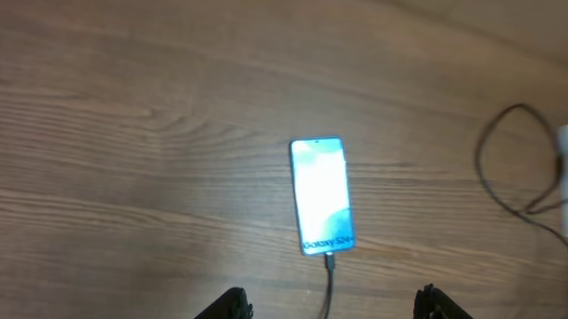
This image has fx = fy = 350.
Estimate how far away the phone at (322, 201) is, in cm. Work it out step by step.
Actual size ≈ 15.6 cm
Edges: (315, 139), (329, 252)
Apparent size = √((329 - 315)² + (252 - 139)²) = 114 px
Distance from the camera = focal length × actual size / apparent size = 350 × 15.6 / 114 = 47.9 cm
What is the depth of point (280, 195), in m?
0.47
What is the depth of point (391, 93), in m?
0.54
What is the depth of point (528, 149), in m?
0.61
